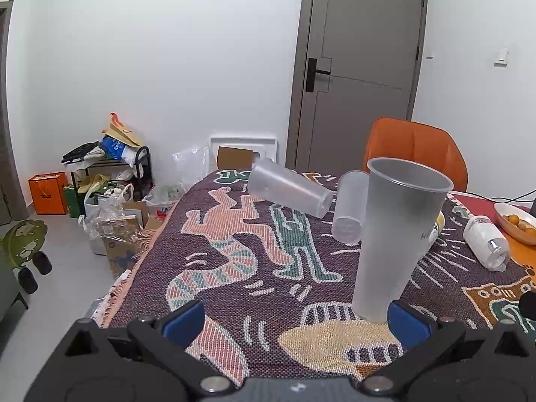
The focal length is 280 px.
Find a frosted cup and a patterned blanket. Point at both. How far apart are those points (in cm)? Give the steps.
Frosted cup: pixel (272, 182), depth ~ 50.6 cm
Patterned blanket: pixel (270, 270), depth ~ 37.6 cm
Gap across the image ~ 14.5 cm
Depth gap = 50.6 - 37.6 = 13.0 cm
Distance = sqrt(gap across the image**2 + depth gap**2) = sqrt(14.5**2 + 13.0**2) = 19.5 cm
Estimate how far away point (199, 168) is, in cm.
162.9
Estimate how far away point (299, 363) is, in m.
0.257
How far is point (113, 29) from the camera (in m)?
1.157
